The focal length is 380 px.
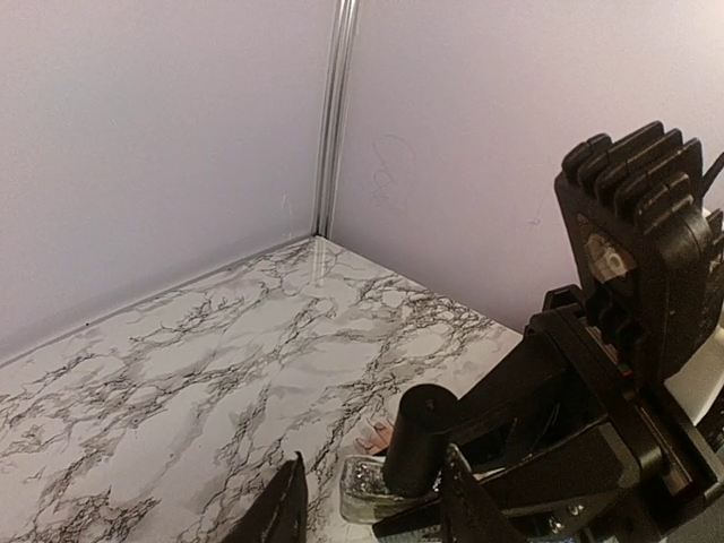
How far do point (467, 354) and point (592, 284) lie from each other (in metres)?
0.485

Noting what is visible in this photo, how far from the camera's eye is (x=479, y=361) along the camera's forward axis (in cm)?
54.1

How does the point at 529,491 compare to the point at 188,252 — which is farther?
the point at 188,252

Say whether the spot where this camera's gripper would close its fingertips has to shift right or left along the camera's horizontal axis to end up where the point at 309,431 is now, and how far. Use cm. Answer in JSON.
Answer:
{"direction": "left", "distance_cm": 6.8}

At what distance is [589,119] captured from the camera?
480 mm

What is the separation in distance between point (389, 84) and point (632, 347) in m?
0.711

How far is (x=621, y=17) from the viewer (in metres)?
0.386

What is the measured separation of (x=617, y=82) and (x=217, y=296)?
0.712m

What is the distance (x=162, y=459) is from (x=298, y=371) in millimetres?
207

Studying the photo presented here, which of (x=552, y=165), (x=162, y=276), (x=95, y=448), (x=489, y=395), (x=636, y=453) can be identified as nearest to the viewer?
(x=636, y=453)

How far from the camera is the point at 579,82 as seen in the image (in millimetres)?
468

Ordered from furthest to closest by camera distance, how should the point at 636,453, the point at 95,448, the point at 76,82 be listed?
the point at 76,82
the point at 95,448
the point at 636,453

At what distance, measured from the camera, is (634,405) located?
93 mm

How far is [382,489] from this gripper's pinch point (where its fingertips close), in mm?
13

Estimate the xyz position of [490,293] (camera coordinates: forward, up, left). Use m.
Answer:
(0.685, -0.027, -0.225)

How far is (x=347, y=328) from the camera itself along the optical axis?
0.571 metres

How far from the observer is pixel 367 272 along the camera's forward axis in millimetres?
725

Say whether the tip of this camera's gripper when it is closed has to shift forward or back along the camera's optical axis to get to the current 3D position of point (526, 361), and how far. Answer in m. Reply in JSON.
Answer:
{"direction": "forward", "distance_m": 0.026}

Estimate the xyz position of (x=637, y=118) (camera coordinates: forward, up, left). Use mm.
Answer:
(433, 237, -395)

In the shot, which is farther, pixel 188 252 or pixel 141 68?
pixel 188 252

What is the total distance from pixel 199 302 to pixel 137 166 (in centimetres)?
23.7

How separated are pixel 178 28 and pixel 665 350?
63.7cm

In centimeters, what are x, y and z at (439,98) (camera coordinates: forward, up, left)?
(62.0, 31.9, -12.5)

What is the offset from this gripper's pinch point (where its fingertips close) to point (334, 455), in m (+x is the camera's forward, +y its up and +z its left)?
(0.286, -0.135, 0.038)

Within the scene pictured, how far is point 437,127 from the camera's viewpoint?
64.3 cm

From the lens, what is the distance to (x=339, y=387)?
1.529 ft

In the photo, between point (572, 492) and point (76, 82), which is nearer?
point (572, 492)
